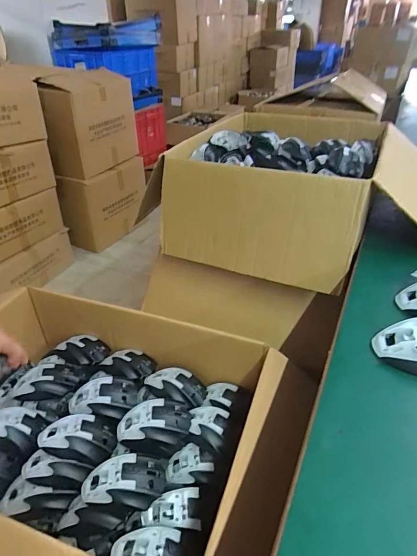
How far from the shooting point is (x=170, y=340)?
0.70 meters

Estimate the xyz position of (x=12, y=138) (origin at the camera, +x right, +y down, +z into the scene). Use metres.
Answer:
(-0.765, -0.547, 1.410)

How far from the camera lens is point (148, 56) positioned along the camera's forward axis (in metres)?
2.20

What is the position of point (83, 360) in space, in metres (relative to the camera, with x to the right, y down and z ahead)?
(-0.244, 0.160, 0.706)

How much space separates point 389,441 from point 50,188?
1.67 m

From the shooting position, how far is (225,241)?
672mm

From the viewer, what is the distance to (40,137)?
4.945 feet

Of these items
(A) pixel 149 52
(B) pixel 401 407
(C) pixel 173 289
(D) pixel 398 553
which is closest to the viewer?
(D) pixel 398 553

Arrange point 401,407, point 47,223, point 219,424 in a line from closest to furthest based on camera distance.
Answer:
point 401,407 < point 219,424 < point 47,223

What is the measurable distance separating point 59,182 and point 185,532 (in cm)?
172.1

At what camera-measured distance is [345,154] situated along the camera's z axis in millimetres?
715

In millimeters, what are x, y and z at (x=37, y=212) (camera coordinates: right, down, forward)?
(-767, -292, 1613)

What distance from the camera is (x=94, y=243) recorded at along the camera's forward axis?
202.8 cm

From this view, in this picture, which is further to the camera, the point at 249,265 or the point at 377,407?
the point at 249,265

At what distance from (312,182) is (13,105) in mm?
1284

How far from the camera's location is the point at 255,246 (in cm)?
65.6

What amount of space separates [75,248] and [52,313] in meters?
1.36

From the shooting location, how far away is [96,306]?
0.70 metres

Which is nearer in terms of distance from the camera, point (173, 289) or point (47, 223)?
point (173, 289)

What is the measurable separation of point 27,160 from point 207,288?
3.782ft

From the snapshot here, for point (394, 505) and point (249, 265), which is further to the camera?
point (249, 265)

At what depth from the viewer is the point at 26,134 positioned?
1.45 metres

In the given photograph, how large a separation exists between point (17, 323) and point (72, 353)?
0.14m
